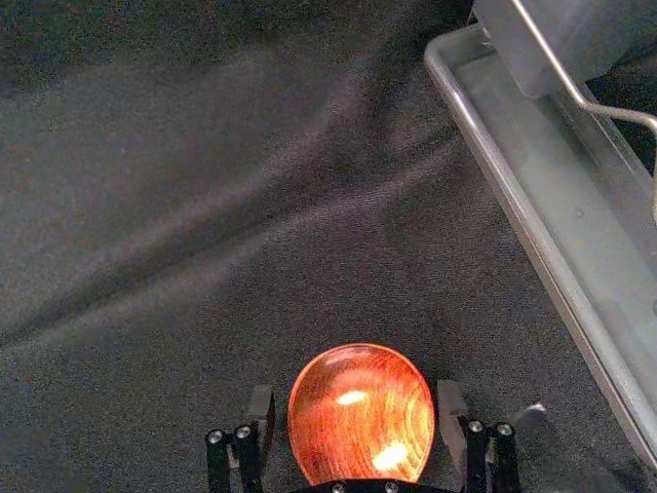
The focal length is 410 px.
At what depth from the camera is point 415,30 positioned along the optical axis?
0.237 metres

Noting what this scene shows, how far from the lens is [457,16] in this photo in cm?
23.2

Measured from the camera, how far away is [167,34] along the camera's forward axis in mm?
255

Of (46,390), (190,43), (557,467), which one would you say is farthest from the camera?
(190,43)

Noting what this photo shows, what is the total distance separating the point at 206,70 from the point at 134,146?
0.208ft

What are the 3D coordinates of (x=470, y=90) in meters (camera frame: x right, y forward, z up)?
(0.076, 0.214, 0.083)

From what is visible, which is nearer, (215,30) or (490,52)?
(490,52)

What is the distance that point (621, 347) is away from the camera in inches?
7.20

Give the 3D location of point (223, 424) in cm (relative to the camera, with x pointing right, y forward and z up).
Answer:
(-5.1, 19.5, -8.6)

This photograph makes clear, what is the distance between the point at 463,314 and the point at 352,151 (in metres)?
0.104

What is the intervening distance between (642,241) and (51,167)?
0.321 m

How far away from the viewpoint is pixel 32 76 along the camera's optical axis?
25.7 cm

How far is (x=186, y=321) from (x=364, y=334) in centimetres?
9.2

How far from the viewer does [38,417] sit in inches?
7.98

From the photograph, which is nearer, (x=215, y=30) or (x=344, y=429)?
(x=344, y=429)

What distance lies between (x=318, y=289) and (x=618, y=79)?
0.645ft

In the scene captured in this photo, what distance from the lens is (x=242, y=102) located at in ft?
0.783

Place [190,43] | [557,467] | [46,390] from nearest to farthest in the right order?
[557,467] < [46,390] < [190,43]

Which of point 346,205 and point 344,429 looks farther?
point 346,205

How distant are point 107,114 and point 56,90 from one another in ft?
0.134

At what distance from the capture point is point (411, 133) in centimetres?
22.2

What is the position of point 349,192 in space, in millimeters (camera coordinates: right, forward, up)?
(12, 219, 30)

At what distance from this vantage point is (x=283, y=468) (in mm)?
188
